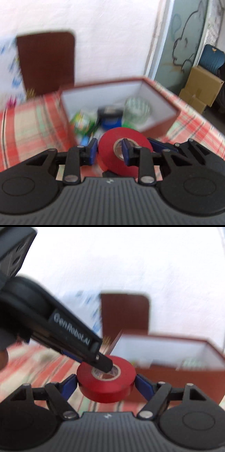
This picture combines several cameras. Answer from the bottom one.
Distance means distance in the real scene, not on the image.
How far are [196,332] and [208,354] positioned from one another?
282mm

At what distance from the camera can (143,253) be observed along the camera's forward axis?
18.17 inches

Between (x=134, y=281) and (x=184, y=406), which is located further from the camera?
(x=134, y=281)

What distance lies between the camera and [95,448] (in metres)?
0.033

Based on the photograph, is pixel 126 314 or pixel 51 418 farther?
pixel 126 314

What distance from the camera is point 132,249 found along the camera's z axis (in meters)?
0.462

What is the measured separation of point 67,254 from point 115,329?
1.426 ft

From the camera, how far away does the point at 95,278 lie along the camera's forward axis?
0.515 metres

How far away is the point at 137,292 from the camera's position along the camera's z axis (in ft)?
1.689

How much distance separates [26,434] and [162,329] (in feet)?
1.912

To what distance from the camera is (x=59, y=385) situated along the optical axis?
0.311 feet

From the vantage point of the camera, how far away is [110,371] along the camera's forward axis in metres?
0.129

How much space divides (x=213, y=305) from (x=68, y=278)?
2.324 ft

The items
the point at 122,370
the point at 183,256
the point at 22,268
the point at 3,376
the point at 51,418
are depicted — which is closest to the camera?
the point at 51,418

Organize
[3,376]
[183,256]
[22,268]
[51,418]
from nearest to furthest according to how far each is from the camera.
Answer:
1. [51,418]
2. [3,376]
3. [183,256]
4. [22,268]

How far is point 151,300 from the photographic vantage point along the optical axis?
1.699 feet

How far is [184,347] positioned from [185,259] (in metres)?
0.427

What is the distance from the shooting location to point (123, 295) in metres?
0.509

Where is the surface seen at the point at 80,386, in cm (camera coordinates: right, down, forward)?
(-3.0, 4.5, 11.6)

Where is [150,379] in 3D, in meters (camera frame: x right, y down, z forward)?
(0.067, 0.068, 0.209)

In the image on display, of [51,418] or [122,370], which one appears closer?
[51,418]

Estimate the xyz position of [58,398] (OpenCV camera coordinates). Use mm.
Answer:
(-33, 36, 68)

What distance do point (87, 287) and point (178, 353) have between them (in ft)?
1.472
